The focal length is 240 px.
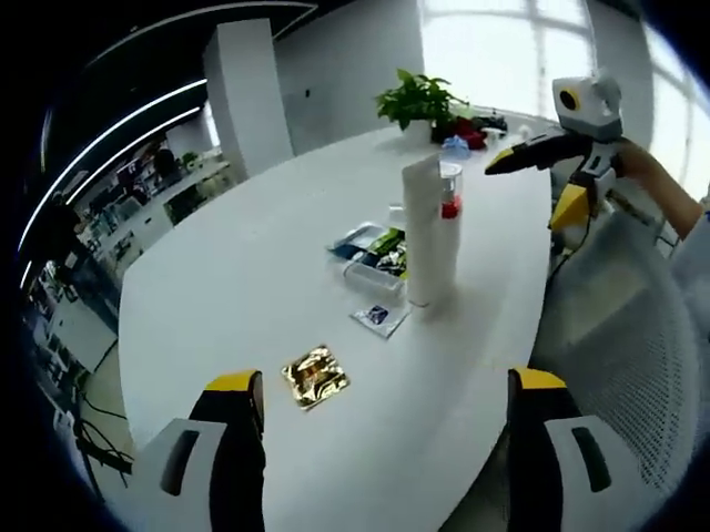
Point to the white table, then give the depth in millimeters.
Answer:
(255,277), 377 millimeters

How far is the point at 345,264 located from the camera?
374 mm

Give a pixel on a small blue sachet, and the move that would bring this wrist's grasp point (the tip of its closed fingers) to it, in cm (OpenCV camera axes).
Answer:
[378, 315], offset (0.3, 0.2, 16.6)

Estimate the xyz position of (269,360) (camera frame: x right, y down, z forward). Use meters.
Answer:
(-0.136, 0.109, 0.256)

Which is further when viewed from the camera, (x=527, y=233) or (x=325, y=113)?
(x=325, y=113)

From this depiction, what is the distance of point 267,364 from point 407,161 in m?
0.76

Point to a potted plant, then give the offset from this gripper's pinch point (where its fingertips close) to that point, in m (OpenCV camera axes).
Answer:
[418,100], offset (0.175, -0.788, 0.669)

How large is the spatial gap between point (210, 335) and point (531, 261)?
53.1cm

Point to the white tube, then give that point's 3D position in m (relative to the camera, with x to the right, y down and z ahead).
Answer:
(426, 228), at (0.040, -0.037, 0.192)

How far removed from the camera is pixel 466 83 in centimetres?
155.6

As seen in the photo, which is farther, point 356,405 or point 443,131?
point 443,131

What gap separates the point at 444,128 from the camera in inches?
34.91

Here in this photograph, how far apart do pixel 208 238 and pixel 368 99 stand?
8.075 feet

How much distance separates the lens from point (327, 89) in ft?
7.14

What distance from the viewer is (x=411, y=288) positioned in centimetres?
24.7

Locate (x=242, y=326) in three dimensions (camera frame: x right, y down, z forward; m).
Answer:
(-0.200, 0.078, 0.298)

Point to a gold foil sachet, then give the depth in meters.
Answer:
(315, 375), 0.239 meters

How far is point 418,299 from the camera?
251 millimetres

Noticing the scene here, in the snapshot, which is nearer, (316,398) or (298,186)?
(316,398)

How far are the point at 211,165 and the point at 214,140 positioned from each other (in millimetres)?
2562

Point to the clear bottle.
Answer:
(448, 191)

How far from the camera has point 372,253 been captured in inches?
15.07

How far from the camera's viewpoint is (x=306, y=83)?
2200 millimetres
